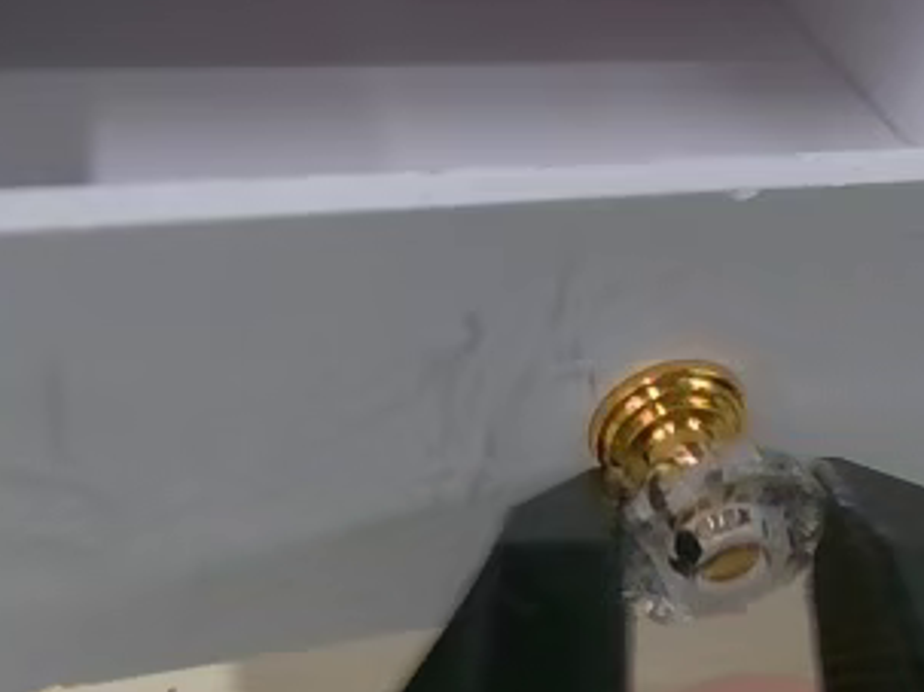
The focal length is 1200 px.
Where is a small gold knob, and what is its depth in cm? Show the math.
Location: (666, 416)
Endpoints: (594, 453), (740, 383)
Span in pixels = sqrt((740 - 594)**2 + (453 - 383)**2) = 162 px
Physical span ~ 1.3 cm
Depth = focal length * physical span / span in pixels = 1200 * 1.3 / 162 = 9.6 cm
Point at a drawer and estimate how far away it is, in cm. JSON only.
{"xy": [150, 248], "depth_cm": 7.8}
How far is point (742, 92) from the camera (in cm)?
17.9
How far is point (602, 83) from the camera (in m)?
0.175
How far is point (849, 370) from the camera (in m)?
0.105
